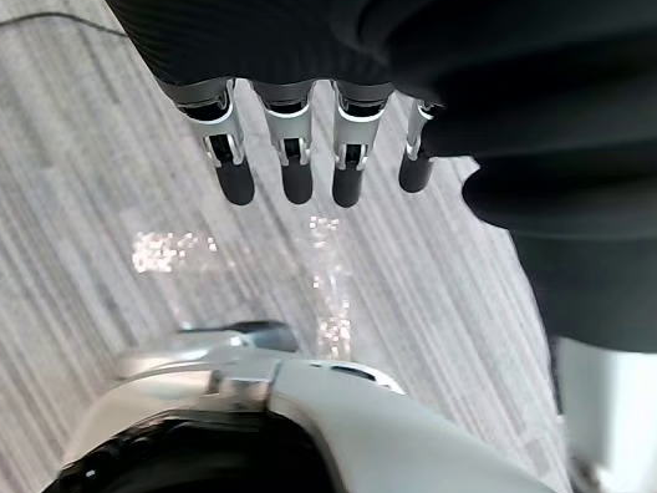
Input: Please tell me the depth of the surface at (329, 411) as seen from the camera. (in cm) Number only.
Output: 12.4
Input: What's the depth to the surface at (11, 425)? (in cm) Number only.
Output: 52.5
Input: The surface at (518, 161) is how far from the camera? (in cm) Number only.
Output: 6.5
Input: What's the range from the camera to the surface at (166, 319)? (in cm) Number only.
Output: 54.5
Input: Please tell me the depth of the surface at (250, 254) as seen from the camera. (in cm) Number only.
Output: 56.5
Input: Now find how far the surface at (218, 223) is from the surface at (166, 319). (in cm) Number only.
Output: 15.9
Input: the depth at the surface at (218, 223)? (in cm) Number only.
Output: 56.6
